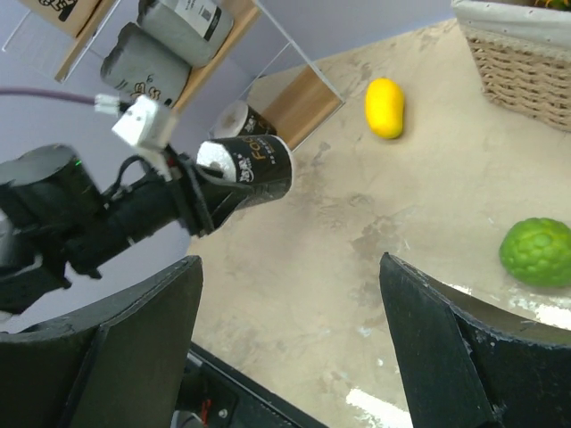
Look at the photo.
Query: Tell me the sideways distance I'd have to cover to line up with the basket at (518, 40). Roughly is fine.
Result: right: 231 mm
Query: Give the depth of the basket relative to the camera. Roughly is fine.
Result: 352 mm
